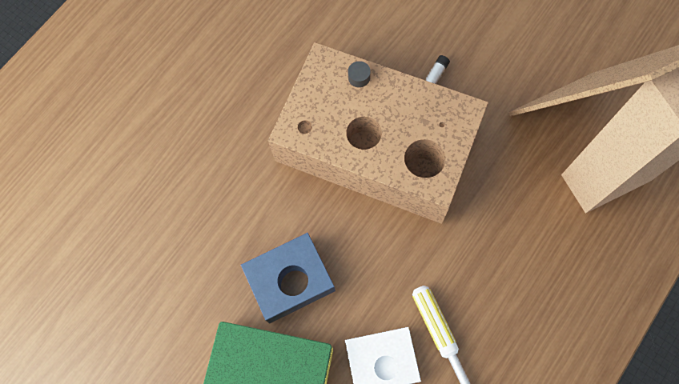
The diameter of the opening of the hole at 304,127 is 0.6 inches.
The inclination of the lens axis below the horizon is 72°.
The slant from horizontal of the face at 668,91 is 0°.
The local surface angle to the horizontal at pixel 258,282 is 0°.
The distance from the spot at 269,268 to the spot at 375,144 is 6.8 inches.
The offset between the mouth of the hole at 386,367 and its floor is 0.3 inches.
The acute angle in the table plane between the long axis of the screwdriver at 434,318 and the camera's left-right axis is 66°.
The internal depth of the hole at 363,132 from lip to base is 1.5 inches.
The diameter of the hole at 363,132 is 1.4 inches.
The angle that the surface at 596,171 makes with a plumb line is 0°.
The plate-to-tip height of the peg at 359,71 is 0.6 inches.
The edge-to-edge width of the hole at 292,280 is 1.2 inches.
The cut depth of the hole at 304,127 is 0.3 inches.
